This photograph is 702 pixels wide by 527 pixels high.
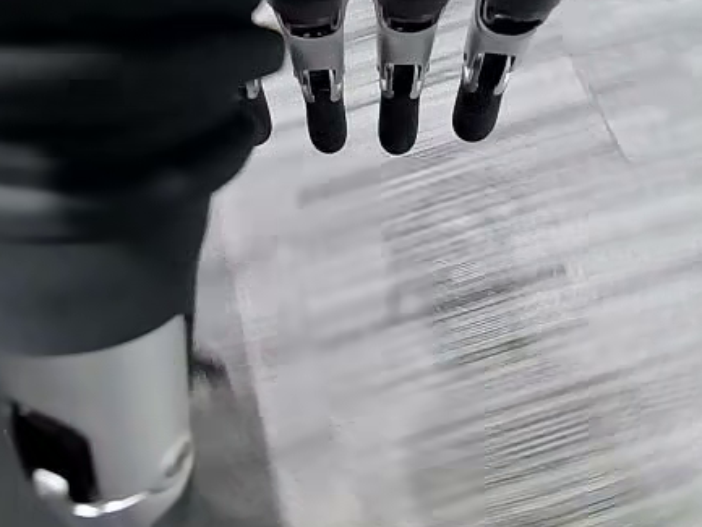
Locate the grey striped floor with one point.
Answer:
(641, 253)

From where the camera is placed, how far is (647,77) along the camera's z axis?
706 millimetres

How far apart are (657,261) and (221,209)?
0.575m

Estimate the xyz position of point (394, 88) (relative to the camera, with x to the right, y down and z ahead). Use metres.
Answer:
(0.015, -0.060, 0.176)

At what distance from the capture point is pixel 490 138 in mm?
708

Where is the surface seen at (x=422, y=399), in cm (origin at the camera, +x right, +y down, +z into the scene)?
(8.5, 16.3, 61.1)

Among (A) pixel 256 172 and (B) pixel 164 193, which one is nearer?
(B) pixel 164 193

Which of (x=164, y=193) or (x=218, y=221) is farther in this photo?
(x=218, y=221)

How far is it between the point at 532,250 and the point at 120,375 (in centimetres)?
63.4

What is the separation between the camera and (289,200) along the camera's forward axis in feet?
2.361

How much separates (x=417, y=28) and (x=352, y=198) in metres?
0.558

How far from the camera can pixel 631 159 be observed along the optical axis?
2.202 ft

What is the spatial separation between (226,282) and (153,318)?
2.080 ft

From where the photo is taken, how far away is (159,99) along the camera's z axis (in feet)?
0.202

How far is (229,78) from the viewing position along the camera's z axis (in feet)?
0.222

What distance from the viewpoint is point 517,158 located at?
694 mm

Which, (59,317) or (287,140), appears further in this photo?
(287,140)

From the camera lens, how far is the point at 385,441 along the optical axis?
0.601 meters
